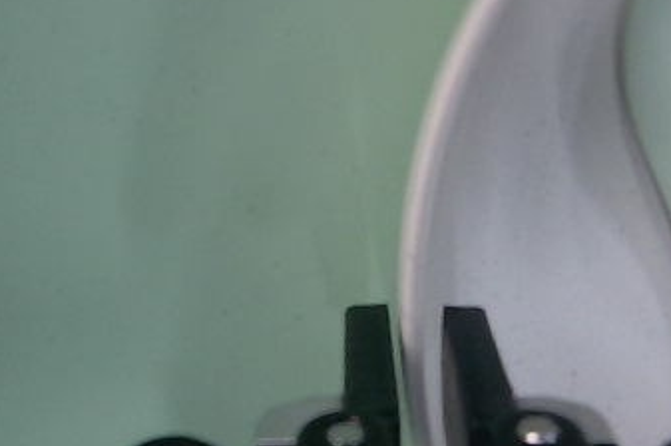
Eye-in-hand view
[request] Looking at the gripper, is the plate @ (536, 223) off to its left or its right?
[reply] Right, that's it.
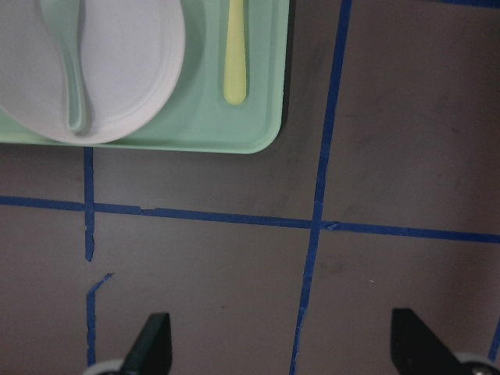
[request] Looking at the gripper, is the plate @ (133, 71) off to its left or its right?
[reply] Left, that's it.
